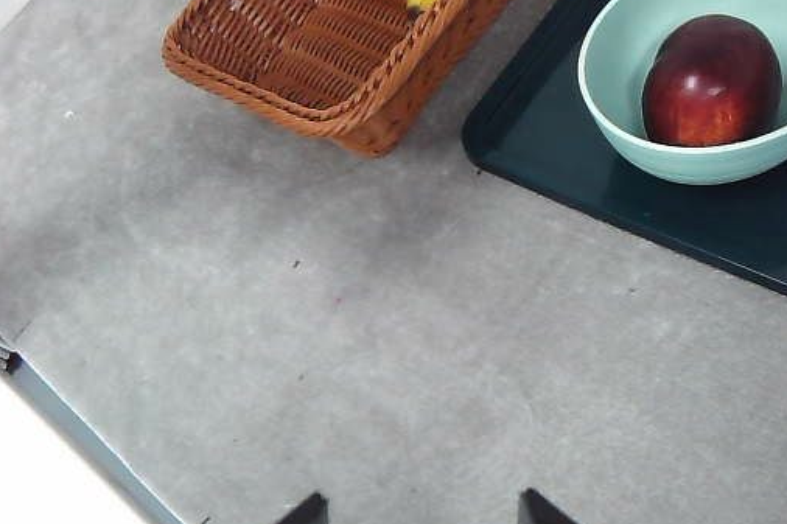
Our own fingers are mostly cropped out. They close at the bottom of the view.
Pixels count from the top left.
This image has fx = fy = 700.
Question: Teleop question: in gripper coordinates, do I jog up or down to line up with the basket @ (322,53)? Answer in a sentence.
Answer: In gripper coordinates, the vertical direction toward the basket @ (322,53) is up.

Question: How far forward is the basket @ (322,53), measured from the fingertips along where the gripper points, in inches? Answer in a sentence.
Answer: For the fingertips to be even with the basket @ (322,53), the arm must advance 16 inches.

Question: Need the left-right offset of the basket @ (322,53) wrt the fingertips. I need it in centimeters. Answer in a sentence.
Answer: Laterally, the basket @ (322,53) lies away from the gripper tips by 7 centimeters to the left.

